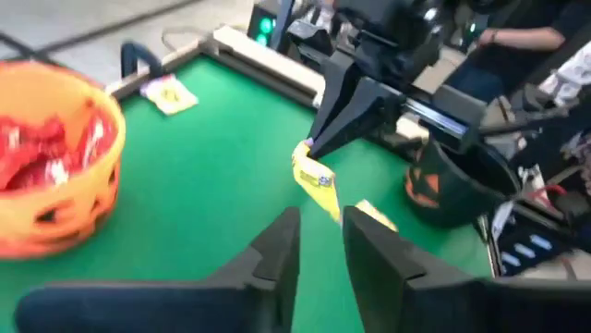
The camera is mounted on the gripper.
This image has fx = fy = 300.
How far would the fingers have to move in a straight line to touch the orange bucket near [52, 214]? In centimeters, please. No need to be exact. -> approx. 27 cm
Am I, at my fingertips, closer than 20 cm to the black bucket near [458, 184]? -> no
camera to the yellow packet near [312, 174] distance pls
In centimeters, please. No need to be exact. -> approx. 24 cm
